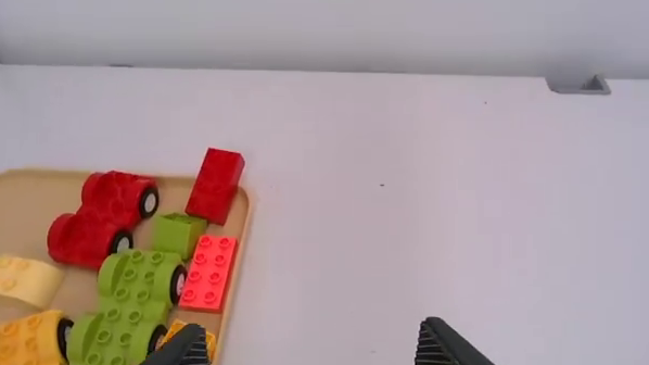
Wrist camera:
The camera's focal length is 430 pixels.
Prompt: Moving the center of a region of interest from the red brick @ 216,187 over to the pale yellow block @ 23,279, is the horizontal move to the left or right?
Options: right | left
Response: left

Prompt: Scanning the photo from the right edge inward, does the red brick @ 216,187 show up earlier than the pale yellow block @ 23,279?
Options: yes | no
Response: yes

